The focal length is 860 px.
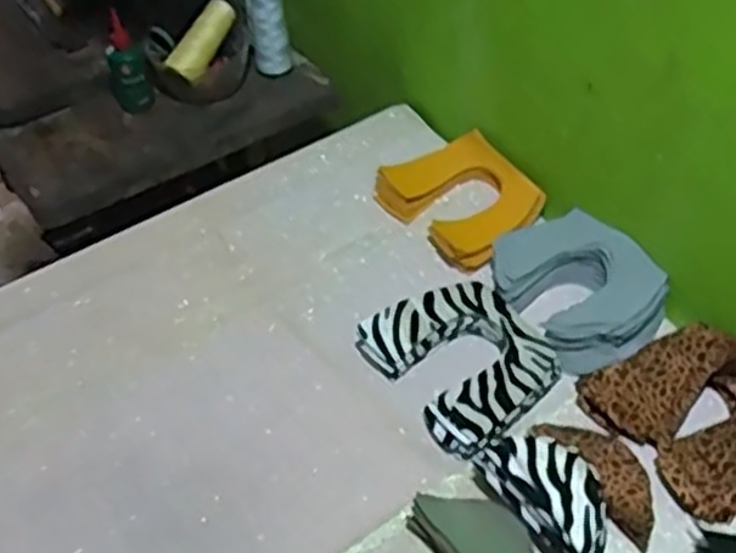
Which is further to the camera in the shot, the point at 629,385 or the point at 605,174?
the point at 605,174

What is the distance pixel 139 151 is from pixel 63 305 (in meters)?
0.252

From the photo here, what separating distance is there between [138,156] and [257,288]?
27.1 cm

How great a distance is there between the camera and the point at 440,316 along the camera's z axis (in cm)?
78.5

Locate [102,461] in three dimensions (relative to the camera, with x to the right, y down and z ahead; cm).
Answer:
(-22.7, 15.8, 73.3)

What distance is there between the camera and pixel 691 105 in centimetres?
67.4

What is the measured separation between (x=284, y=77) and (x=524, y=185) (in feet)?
1.305

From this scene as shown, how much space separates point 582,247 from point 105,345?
45.7 centimetres

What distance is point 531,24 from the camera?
0.792 meters

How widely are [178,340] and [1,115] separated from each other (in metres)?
0.404

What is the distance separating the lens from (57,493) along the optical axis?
2.349 ft

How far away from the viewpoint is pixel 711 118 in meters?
0.664

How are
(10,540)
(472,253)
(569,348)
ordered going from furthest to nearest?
1. (472,253)
2. (569,348)
3. (10,540)

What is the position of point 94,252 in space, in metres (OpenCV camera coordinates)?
(-0.279, -0.023, 0.888)

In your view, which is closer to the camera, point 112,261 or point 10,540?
point 10,540

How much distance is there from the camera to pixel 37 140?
103.7cm

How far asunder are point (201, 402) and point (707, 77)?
1.617 feet

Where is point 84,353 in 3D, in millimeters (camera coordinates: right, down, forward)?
(-265, 73, 809)

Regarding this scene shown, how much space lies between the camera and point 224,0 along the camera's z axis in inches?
42.58

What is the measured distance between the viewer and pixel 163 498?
706 mm

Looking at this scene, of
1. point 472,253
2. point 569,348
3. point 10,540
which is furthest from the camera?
point 472,253

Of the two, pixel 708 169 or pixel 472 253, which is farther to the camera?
pixel 472 253

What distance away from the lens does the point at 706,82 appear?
0.651m
